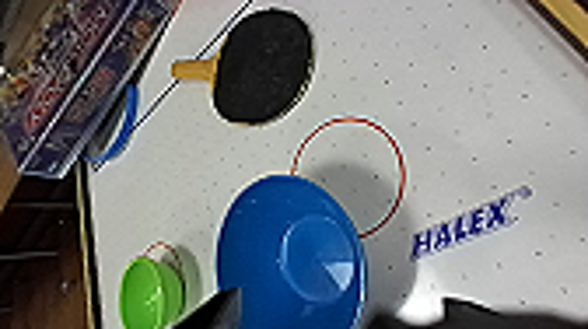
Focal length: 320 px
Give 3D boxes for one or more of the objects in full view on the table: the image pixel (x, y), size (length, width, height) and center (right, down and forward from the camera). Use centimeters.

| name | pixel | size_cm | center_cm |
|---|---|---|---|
| black ping pong paddle | [264, 64] | [22.6, 13.7, 2.0] | [-7.3, -11.1, 41.1] |

